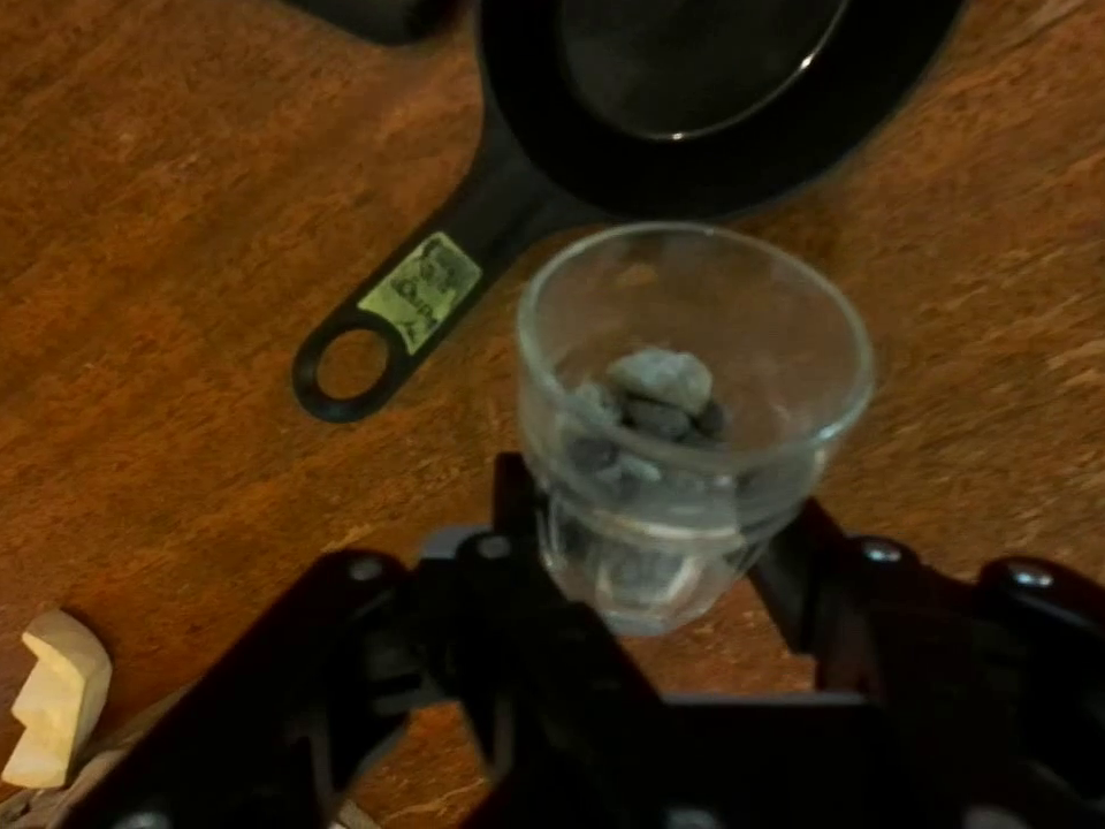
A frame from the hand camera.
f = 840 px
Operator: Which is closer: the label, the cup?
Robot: the cup
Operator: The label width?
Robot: roughly 0.016 m
